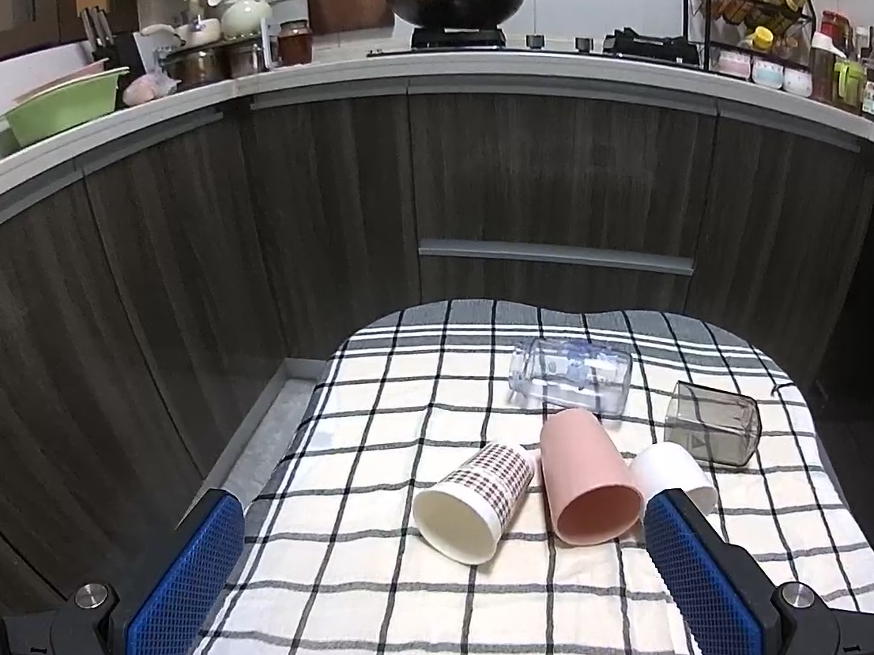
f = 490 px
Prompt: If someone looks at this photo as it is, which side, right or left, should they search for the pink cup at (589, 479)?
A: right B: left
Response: A: right

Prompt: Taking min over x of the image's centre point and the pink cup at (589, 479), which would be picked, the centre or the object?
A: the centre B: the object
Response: A: the centre

